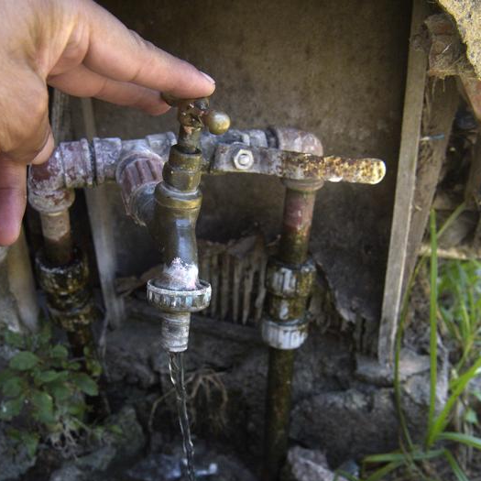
<question>How big is the horizontal pipe at (x=113, y=152) along its longest side? I need it in centimetres.</question>
<answer>22.7 centimeters</answer>
<question>Width across the pipe coupling at (x=67, y=292), please. I need it in centimetres.</question>
<answer>3.8 centimeters</answer>
<question>how long is the pipe union nut at (x=137, y=176) actually, not in the image
I need it in centimetres.</question>
<answer>4.6 centimeters</answer>
<question>How long is the pipe coupling at (x=67, y=292) at its longest point? I need it in centimetres.</question>
<answer>7.6 centimeters</answer>
